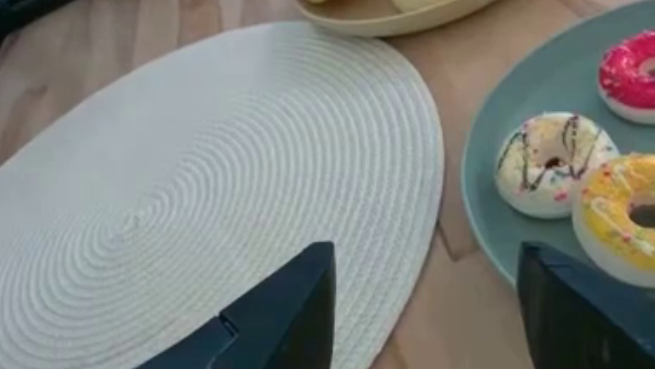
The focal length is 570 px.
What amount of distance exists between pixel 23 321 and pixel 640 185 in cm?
30.8

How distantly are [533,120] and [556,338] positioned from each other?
155 millimetres

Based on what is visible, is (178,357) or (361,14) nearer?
(178,357)

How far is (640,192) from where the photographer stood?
0.185m

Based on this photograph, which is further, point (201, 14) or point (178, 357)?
point (201, 14)

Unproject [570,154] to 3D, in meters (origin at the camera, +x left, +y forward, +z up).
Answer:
(-0.093, 0.206, 0.012)

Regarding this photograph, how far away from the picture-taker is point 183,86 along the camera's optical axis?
0.422 meters

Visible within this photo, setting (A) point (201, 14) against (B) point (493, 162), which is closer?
(B) point (493, 162)

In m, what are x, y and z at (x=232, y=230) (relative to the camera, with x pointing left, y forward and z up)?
(0.047, 0.294, -0.023)

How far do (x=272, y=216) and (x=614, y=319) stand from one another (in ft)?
0.747

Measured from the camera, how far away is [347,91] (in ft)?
1.092

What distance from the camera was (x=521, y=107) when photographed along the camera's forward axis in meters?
0.258

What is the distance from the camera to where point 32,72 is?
58.0 centimetres

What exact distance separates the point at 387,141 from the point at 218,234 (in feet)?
0.324

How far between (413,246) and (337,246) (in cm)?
3.7

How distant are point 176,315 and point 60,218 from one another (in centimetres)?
14.6

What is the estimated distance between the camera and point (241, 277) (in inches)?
10.60

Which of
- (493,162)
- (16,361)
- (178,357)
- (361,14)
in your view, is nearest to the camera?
(178,357)

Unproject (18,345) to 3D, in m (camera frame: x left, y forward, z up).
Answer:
(0.157, 0.305, -0.083)

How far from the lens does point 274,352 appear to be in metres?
0.066

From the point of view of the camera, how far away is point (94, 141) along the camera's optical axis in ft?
1.387

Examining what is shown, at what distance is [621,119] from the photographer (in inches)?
9.08

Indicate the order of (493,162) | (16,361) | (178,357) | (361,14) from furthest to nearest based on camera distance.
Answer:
(361,14) → (16,361) → (493,162) → (178,357)
